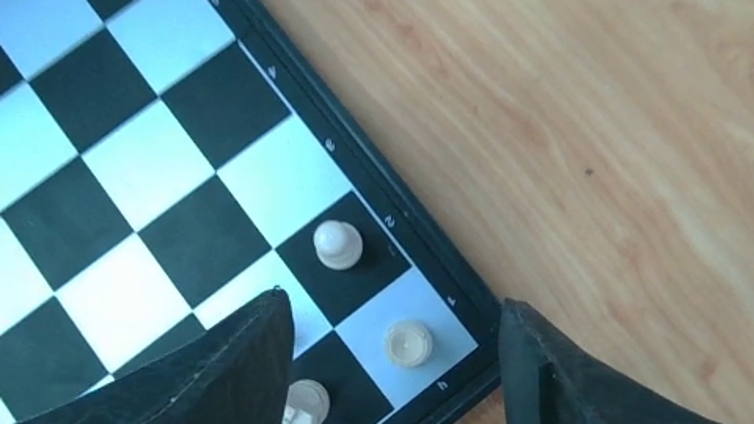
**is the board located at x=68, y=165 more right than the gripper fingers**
no

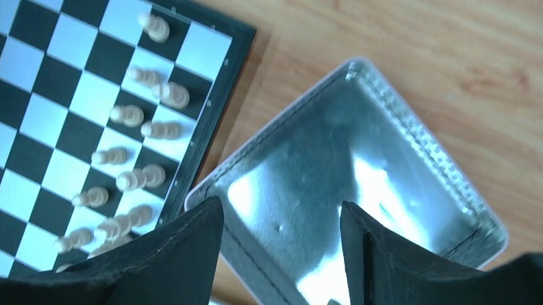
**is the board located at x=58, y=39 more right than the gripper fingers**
no

